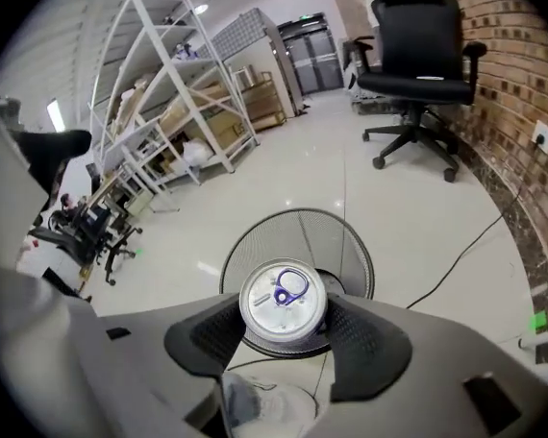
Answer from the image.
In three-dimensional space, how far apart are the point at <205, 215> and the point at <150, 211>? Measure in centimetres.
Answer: 131.5 cm.
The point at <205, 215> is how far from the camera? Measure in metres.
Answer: 0.944 m.
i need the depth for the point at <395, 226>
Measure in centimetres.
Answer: 43.1 cm.
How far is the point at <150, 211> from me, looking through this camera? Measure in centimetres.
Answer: 159.2 cm.
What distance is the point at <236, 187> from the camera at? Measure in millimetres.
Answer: 1032 mm.
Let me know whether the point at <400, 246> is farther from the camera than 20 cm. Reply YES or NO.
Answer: YES.
